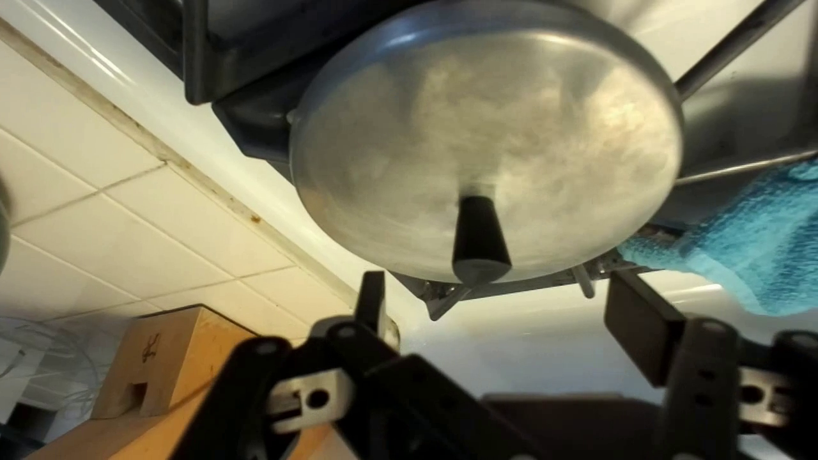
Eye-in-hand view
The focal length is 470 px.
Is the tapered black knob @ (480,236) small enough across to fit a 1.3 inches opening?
Yes

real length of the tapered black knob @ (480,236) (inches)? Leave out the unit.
1.4

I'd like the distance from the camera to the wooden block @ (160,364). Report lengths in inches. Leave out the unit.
14.8

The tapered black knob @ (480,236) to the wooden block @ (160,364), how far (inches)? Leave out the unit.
12.6

